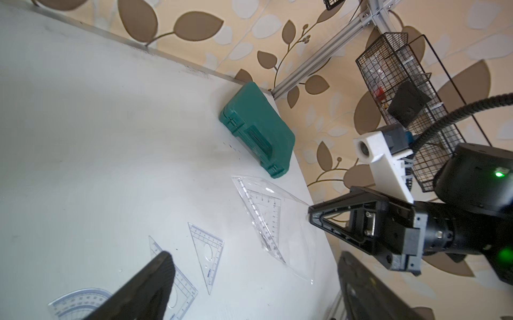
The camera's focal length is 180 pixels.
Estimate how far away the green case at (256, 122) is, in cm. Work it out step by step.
Real size: about 23.5 cm
Opposite edges: (233, 97), (290, 159)
Apparent size = sqrt((290 - 233)^2 + (159 - 97)^2) = 84 px
Depth = focal length * real size / apparent size = 180 * 23.5 / 84 = 50.4 cm
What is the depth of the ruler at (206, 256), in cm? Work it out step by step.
Real size: about 4.5 cm
Opposite edges: (198, 259), (221, 252)
Apparent size = sqrt((221 - 198)^2 + (259 - 252)^2) = 24 px
Depth = focal length * real size / apparent size = 180 * 4.5 / 24 = 33.8 cm
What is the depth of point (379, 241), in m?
0.21
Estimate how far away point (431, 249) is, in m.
0.20
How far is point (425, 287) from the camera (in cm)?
53.6
